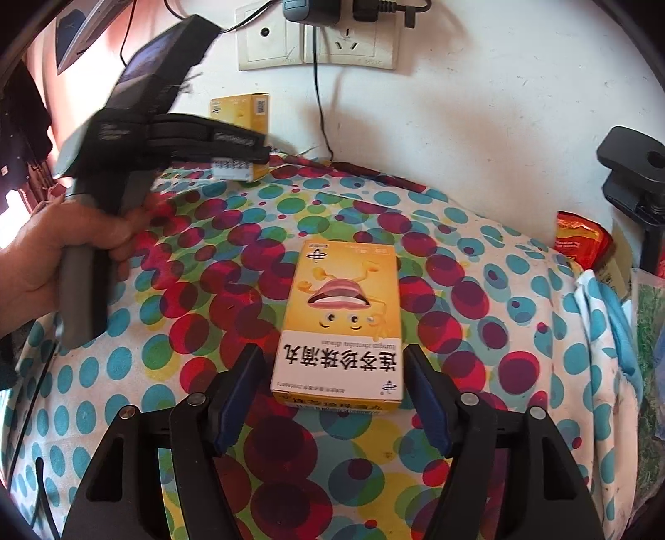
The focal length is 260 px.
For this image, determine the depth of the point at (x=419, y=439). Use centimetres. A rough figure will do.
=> 10 centimetres
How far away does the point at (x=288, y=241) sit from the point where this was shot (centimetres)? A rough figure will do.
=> 18 centimetres
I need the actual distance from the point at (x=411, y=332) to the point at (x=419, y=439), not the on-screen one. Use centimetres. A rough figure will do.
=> 6 centimetres
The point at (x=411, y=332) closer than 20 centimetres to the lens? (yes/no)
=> yes
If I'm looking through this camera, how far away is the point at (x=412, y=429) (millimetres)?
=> 103 millimetres
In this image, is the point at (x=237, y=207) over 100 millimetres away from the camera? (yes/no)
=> yes
